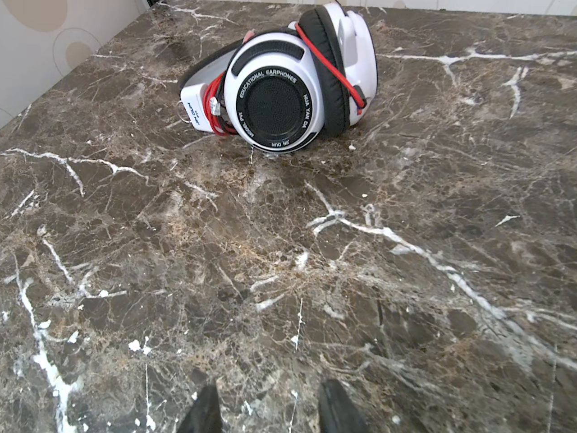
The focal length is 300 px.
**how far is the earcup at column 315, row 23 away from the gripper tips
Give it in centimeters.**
Distance is 25.0 centimeters.

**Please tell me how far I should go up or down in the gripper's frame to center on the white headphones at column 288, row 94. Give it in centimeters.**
You'd move 6.3 centimeters up.

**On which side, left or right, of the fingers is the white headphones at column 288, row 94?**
right

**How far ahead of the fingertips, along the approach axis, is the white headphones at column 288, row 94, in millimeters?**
Still 210 millimeters.

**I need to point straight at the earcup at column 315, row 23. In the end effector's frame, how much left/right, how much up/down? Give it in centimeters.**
Go 3.8 centimeters right and 11.2 centimeters up.

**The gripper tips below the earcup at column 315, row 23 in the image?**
Yes.

